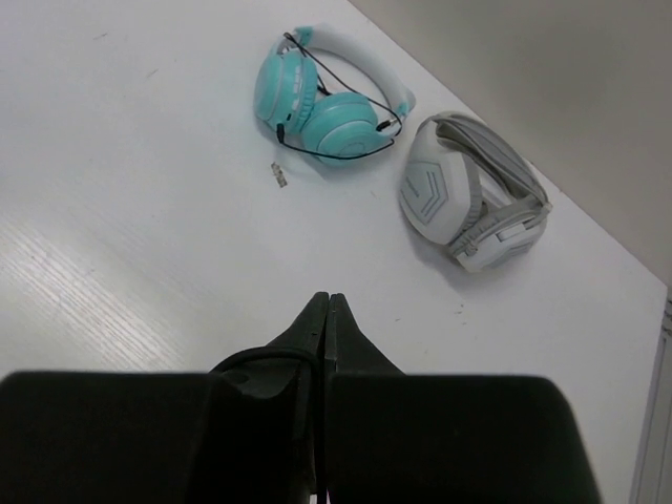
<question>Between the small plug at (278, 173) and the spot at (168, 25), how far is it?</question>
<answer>8.6 in</answer>
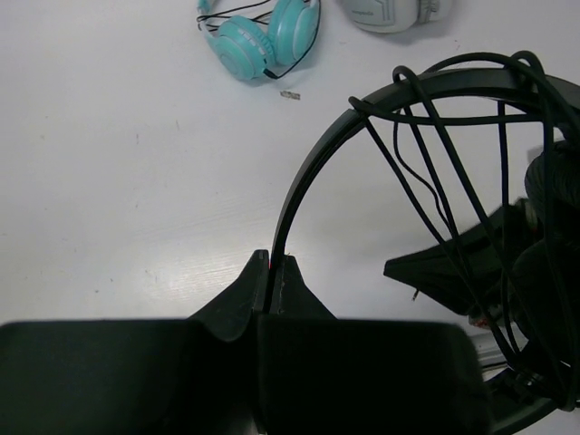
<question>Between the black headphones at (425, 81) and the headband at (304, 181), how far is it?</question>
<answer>1.9 in</answer>
